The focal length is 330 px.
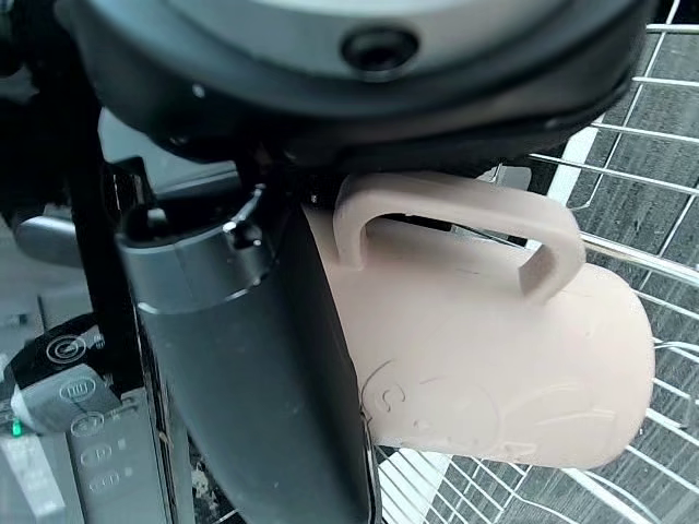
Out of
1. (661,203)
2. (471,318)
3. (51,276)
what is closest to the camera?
(471,318)

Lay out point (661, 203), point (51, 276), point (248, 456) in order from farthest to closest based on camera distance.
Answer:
1. point (661, 203)
2. point (51, 276)
3. point (248, 456)

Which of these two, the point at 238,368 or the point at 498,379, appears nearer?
the point at 238,368

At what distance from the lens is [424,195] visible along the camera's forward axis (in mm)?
82

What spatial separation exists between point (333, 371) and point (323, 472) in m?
0.023

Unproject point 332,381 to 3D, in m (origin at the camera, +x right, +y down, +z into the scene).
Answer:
(-0.004, 0.024, 0.072)

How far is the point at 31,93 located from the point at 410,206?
137 millimetres

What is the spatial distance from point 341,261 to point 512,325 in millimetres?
56

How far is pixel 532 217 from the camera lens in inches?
3.36

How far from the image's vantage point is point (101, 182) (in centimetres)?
13.7

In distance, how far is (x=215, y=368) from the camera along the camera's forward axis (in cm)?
6.1

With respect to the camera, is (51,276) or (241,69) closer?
(241,69)

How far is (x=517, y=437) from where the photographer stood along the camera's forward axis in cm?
10.4

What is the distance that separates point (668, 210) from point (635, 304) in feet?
1.827

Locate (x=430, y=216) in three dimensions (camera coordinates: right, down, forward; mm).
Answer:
(21, -15, 85)

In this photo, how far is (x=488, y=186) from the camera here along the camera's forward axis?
90 mm

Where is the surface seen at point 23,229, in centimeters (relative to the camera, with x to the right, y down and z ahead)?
(-12.9, -1.7, 13.0)

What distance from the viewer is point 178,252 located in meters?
0.053

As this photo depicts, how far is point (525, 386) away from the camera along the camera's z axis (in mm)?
101

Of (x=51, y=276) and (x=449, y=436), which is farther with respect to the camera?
(x=51, y=276)

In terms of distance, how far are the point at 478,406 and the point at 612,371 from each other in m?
0.042

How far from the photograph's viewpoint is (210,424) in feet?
0.219
